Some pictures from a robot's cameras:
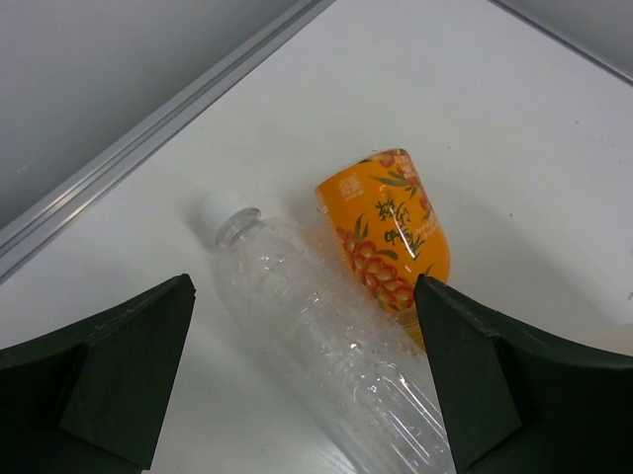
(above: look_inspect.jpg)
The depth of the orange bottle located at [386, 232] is 212 millimetres.
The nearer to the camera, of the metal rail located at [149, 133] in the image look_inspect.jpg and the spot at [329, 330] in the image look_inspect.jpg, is the spot at [329, 330] in the image look_inspect.jpg.
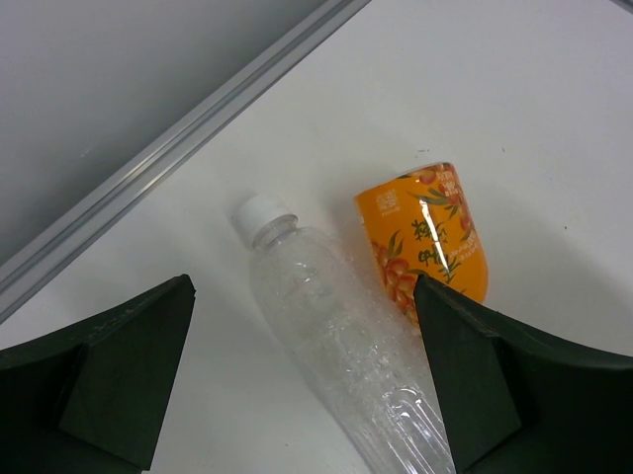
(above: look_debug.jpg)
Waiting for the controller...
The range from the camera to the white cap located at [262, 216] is 230 millimetres.
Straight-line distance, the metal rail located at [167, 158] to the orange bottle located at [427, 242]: 209 millimetres.
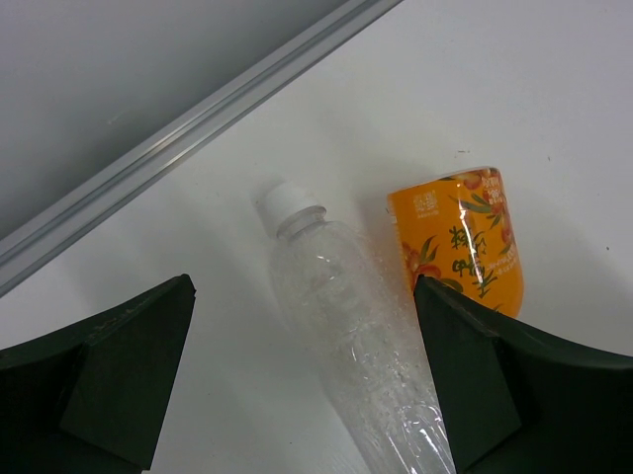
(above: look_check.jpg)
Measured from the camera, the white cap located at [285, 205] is 219 millimetres away.
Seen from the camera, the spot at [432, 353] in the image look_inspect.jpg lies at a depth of 131 millimetres.
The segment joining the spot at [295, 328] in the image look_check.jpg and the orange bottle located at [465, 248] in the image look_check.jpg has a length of 114 millimetres.
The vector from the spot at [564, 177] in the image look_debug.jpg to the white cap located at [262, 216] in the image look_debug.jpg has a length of 233 millimetres.
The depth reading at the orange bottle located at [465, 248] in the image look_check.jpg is 191 millimetres.
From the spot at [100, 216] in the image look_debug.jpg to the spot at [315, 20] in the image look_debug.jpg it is 259 millimetres.
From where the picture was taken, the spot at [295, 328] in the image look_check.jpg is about 243 millimetres away.
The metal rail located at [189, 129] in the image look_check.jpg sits 297 millimetres from the camera.
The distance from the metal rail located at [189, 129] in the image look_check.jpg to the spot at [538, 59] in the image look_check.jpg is 279 millimetres.
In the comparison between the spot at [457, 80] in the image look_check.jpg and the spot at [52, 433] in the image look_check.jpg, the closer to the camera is the spot at [52, 433] in the image look_check.jpg.
